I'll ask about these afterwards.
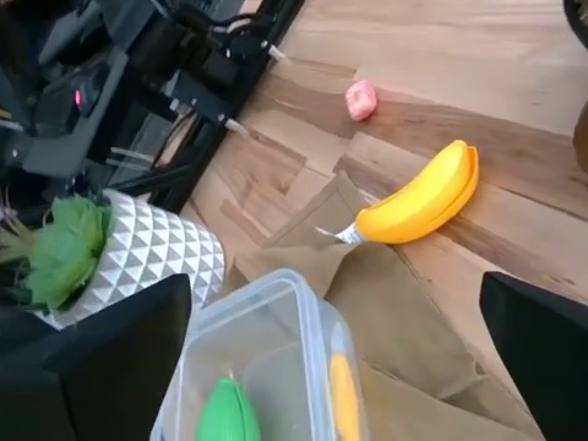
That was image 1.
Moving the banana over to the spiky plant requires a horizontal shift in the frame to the left.
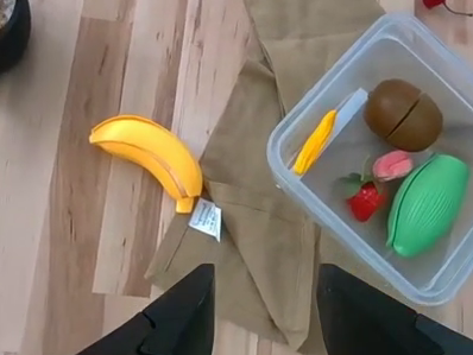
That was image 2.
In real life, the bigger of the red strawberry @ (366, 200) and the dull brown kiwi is the dull brown kiwi.
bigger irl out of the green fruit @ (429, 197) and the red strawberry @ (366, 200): the green fruit
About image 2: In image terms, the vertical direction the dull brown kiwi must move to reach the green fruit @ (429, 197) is down.
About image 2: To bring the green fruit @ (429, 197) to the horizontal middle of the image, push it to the left.
